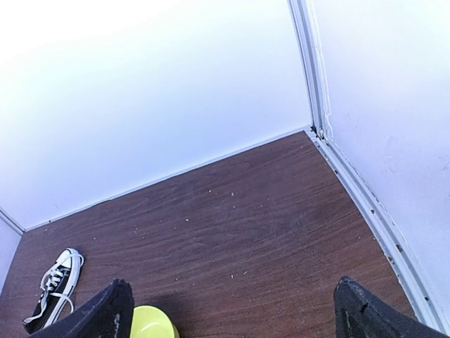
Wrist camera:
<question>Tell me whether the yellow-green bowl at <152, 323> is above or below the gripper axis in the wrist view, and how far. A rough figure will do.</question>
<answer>28 cm down</answer>
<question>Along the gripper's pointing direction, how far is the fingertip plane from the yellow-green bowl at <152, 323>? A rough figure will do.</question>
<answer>13 cm</answer>
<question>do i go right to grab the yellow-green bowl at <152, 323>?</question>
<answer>No</answer>
